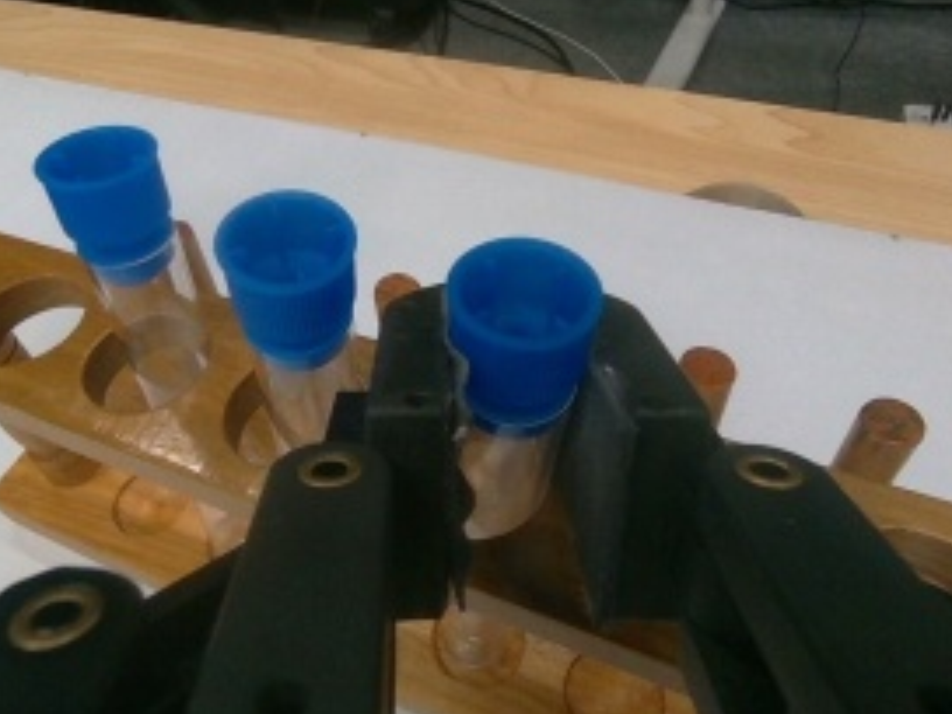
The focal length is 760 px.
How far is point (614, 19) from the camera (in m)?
1.626
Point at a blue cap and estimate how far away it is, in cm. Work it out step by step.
Location: (288, 236)
Edge pixels: (285, 190), (285, 365)
Span in the image = 365 - 190 = 175 px
True span ≈ 2.1 cm
Distance from the camera = focal length × true span / span in the image = 760 × 2.1 / 175 = 9.1 cm
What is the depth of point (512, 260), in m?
0.076
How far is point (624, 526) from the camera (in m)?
0.073
